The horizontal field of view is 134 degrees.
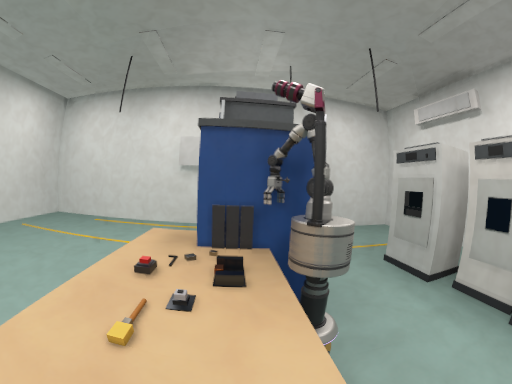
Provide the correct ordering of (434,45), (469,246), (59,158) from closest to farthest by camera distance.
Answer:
1. (469,246)
2. (434,45)
3. (59,158)

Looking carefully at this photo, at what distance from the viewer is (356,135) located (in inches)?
250.04

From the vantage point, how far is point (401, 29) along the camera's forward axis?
2.436 meters

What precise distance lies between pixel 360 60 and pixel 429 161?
2.869 meters

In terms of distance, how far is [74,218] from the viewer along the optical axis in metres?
4.800

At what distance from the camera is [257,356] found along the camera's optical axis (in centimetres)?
44.2

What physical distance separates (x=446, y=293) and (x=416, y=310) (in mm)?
692

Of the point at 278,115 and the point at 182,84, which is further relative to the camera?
the point at 182,84

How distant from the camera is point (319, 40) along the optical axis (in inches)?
132.72

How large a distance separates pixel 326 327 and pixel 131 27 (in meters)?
4.962

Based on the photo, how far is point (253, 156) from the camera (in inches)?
54.21

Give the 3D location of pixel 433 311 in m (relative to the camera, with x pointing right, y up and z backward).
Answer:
(1.811, -1.219, -1.476)

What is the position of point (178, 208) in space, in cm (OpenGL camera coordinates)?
(-218.0, -46.4, -589.4)

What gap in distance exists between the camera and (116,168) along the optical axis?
18.471 ft

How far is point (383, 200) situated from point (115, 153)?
8.730 metres

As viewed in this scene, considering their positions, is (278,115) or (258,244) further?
(278,115)

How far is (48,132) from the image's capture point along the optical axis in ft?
15.124

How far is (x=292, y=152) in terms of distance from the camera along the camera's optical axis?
1.402 m

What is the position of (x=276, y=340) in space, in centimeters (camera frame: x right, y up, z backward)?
(5.7, -41.2, -51.0)

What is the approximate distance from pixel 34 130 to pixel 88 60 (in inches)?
116.93

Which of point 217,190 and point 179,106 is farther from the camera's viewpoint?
point 179,106

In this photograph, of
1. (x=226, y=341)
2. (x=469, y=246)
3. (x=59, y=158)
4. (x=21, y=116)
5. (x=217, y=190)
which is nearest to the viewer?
(x=226, y=341)

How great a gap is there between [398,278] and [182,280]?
286.4 centimetres
